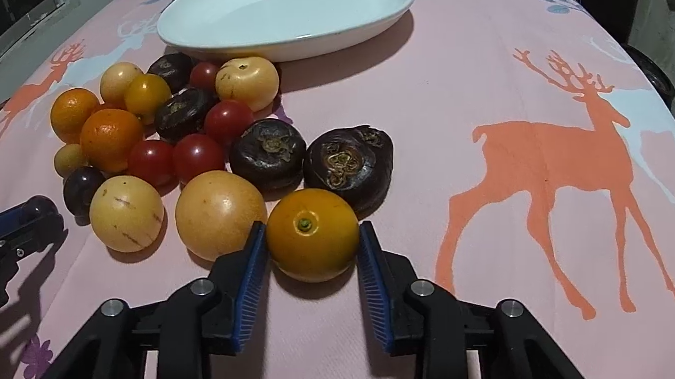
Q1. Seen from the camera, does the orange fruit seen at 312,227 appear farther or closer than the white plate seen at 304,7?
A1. closer

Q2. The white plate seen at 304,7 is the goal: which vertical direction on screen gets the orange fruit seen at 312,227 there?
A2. up

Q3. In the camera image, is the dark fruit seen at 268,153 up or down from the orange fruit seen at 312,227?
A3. up

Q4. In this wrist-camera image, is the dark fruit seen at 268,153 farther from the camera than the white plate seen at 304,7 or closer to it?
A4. closer

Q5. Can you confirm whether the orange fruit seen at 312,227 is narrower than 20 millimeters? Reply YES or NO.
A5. NO

